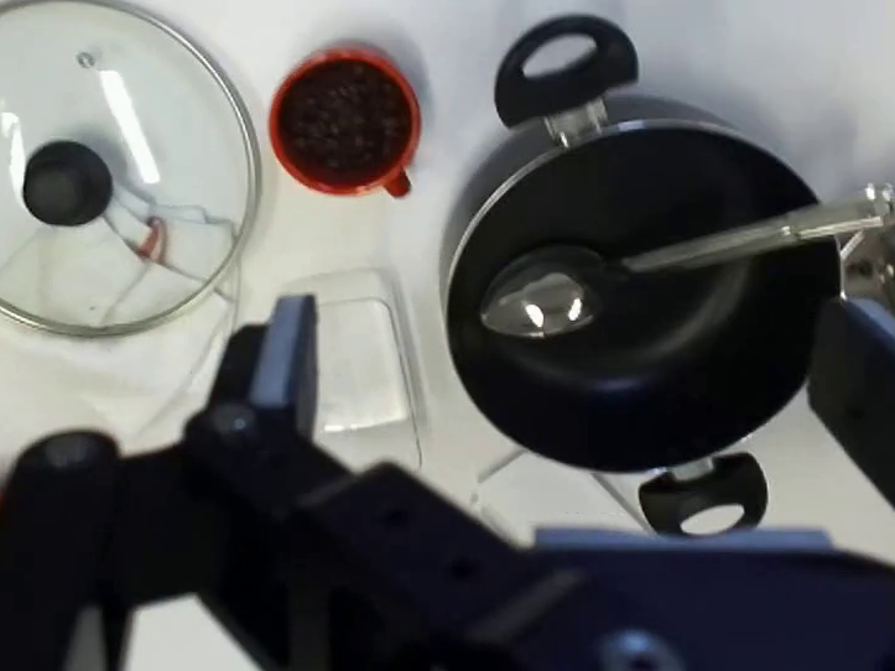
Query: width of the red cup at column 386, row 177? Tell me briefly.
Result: Somewhere near 9.5 cm.
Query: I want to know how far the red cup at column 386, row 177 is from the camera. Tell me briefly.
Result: Depth: 55.7 cm.
